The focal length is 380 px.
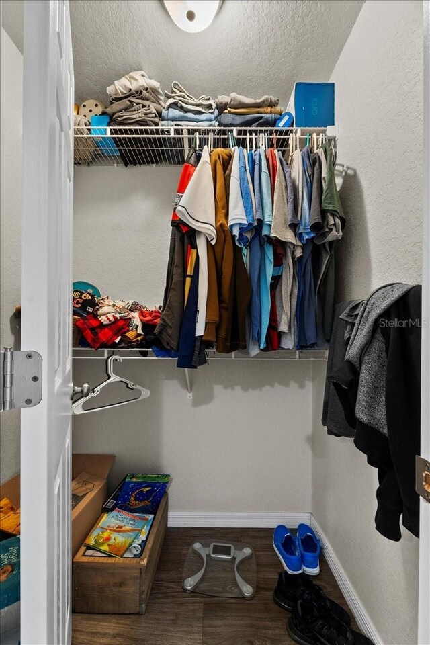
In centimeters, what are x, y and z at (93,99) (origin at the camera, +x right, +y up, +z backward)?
(-66, 122, -206)

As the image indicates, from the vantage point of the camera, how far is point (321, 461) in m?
2.02

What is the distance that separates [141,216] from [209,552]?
72.3 inches

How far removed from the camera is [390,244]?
126 centimetres

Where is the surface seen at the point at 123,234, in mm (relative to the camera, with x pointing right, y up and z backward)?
(-536, 516, -2215)

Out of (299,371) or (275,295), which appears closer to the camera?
(275,295)

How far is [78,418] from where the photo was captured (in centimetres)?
221

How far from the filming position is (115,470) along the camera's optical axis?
2225 millimetres

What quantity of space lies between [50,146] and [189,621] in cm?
172

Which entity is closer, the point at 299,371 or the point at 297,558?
the point at 297,558

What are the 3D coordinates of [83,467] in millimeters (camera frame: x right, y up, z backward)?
(-731, -809, -2092)

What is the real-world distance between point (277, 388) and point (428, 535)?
1600 mm

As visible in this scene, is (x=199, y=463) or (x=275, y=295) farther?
(x=199, y=463)

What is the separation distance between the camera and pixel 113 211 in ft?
7.26

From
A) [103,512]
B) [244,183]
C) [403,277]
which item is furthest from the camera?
[103,512]

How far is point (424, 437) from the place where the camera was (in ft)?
2.04

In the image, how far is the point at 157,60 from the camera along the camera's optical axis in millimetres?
1793

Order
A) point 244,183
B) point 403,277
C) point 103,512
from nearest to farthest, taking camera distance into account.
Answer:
point 403,277 < point 244,183 < point 103,512

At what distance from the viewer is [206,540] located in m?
1.97

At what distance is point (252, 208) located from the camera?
1579 mm

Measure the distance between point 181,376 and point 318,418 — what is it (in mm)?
811

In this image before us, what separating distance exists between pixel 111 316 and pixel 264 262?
75cm

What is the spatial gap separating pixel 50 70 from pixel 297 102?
1.48 metres
